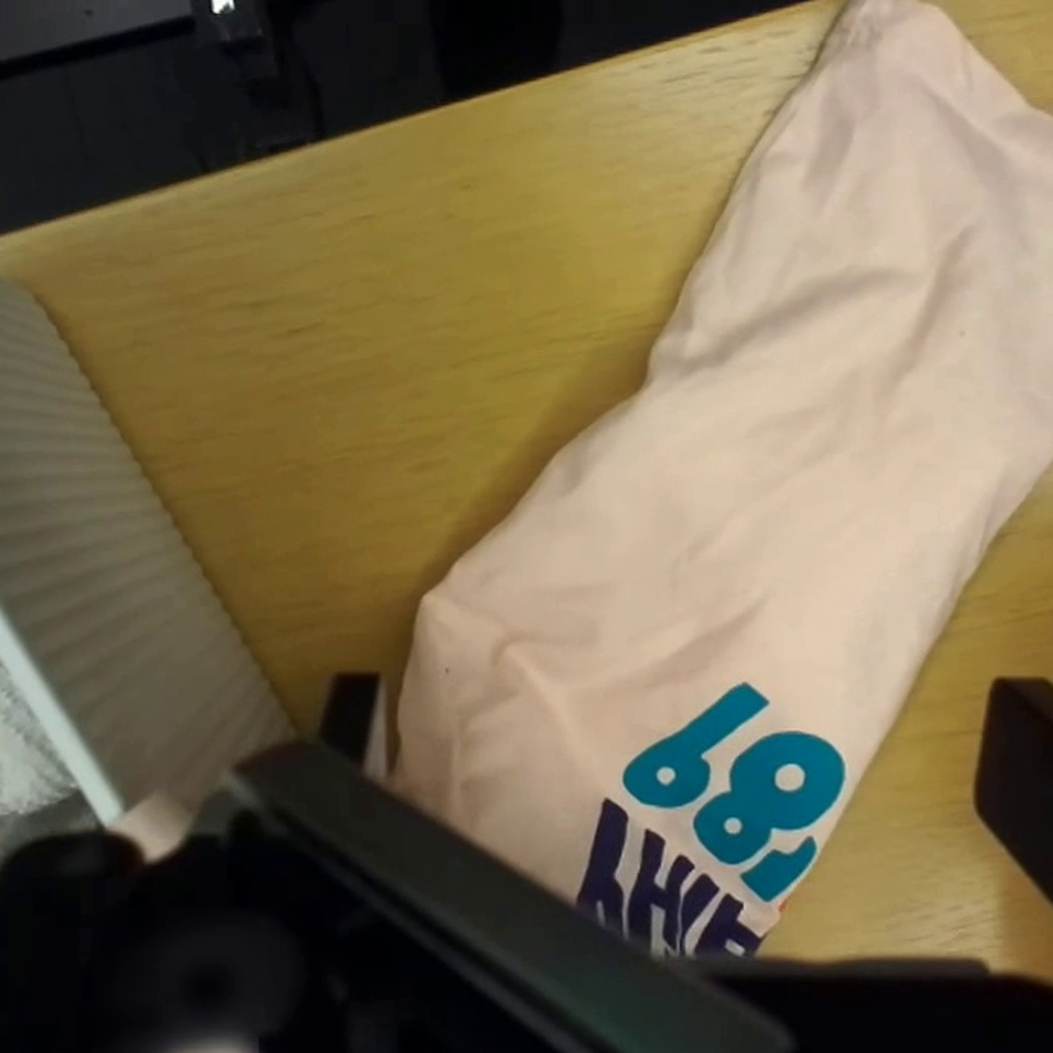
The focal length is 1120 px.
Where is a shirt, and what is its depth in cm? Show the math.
Location: (790, 412)
Endpoints: (641, 384), (963, 585)
Apparent size = √((963 - 641)² + (585 - 384)²) = 380 px
Real size ≈ 11.3 cm
Depth = focal length · real size / apparent size = 1120 · 11.3 / 380 = 33.3 cm
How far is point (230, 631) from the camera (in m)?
0.356
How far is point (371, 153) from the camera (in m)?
0.346
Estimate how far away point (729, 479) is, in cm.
33.2
